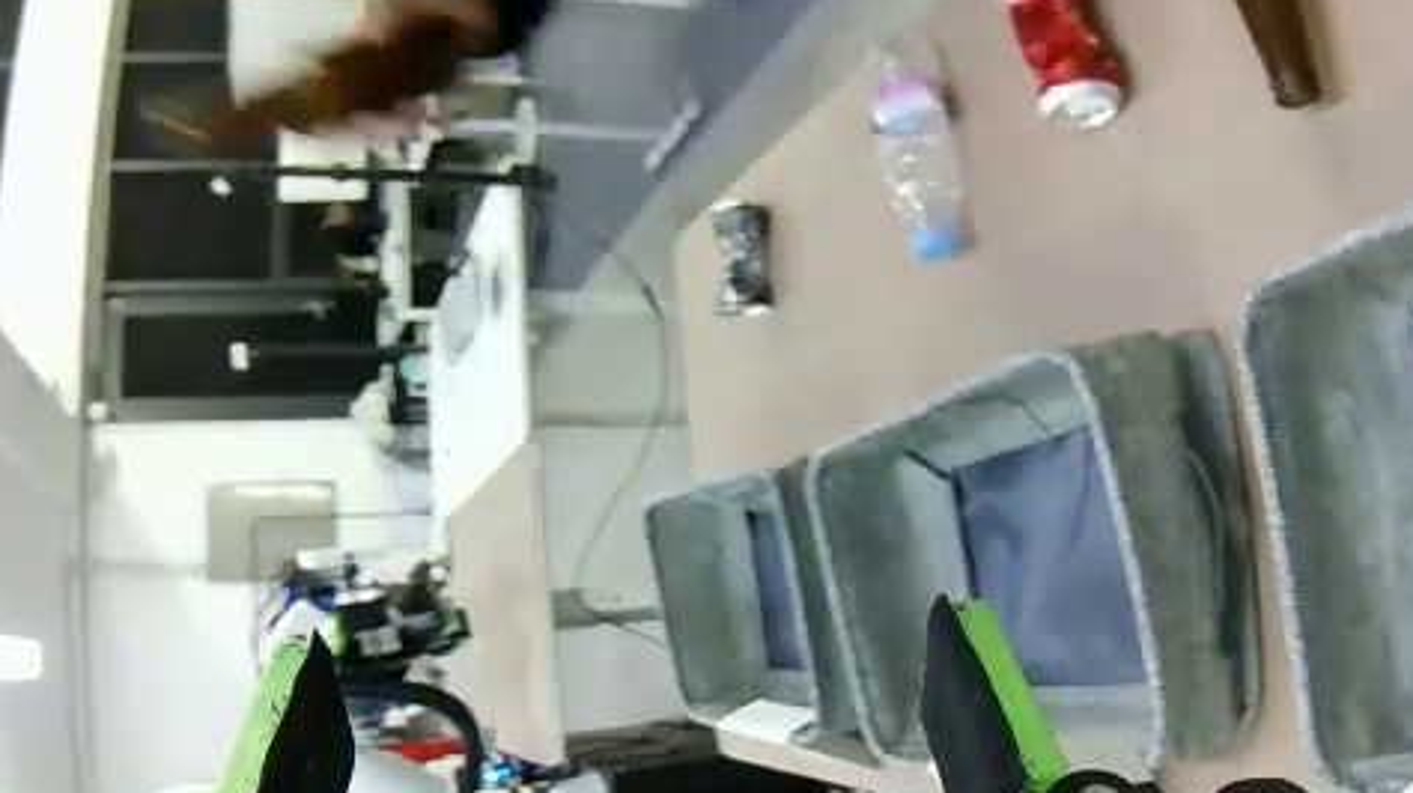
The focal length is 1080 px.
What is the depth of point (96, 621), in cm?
512.6
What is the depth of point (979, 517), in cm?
71.9
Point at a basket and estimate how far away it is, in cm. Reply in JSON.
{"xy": [1310, 523], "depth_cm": 38.1}
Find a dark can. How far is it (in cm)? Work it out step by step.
Position in the image: (740, 251)
Edge pixels: (740, 203), (744, 313)
Apparent size = √((744 − 740)² + (313 − 203)²) = 110 px
Real size ≈ 10.6 cm
Distance = focal length × real size / apparent size = 1080 × 10.6 / 110 = 104.1 cm
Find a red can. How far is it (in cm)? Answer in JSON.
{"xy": [1056, 22], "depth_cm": 57.3}
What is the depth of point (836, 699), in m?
0.784
